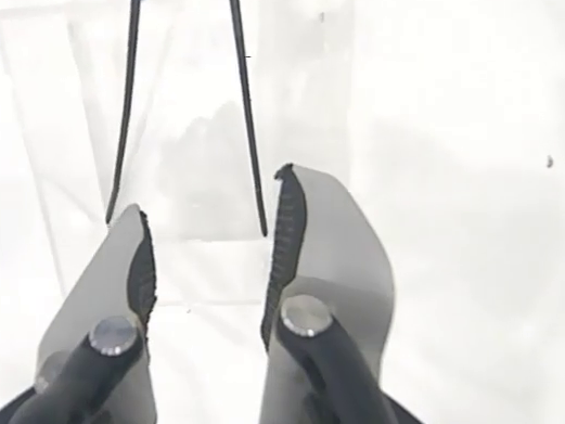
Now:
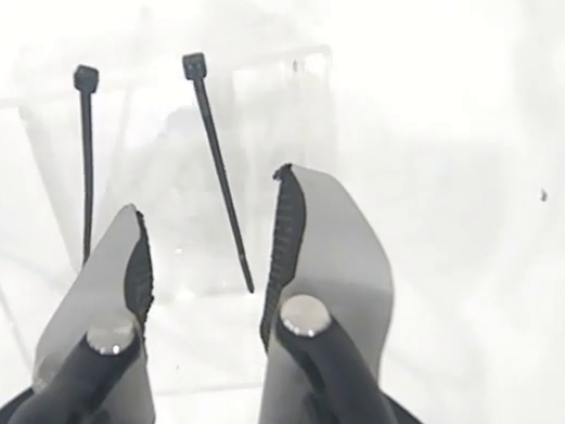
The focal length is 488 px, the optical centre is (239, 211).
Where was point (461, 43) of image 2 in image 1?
[478, 1]
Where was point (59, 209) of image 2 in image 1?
[96, 138]
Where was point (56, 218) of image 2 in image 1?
[93, 147]
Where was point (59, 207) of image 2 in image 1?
[96, 136]
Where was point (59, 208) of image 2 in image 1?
[96, 137]
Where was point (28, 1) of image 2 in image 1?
out of view
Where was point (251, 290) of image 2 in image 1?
[265, 233]
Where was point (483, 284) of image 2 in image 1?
[488, 245]
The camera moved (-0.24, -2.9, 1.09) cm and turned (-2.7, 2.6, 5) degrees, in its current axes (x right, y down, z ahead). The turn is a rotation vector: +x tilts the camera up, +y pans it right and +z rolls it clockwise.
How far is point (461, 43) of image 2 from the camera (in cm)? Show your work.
In image 1: (478, 1)
Lens distortion: small
With the camera's turn undone = (478, 1) rotated by (2.7, -2.6, -5) degrees = (436, -42)
Shift in y = -42 - 43 = -85 px
Pixels from centre = -42 - 211 = -253 px
Depth = (focal length × move down - pixels from centre × move ahead) / shift = (488 × (-2.9) - (-253) × 1.09) / (-85) = (-1415.2 - (-275.77)) / (-85) = -1139.43 / (-85) = 13.4 cm
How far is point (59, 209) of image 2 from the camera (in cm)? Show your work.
In image 1: (96, 138)
Lens distortion: small
With the camera's turn undone = (96, 138) rotated by (2.7, -2.6, -5) degrees = (63, 127)
Shift in y = 127 - 209 = -82 px
Pixels from centre = 127 - 211 = -84 px
Depth = (focal length × move down - pixels from centre × move ahead) / shift = (488 × (-2.9) - (-84) × 1.09) / (-82) = (-1415.2 - (-91.56)) / (-82) = -1323.64 / (-82) = 16.1 cm
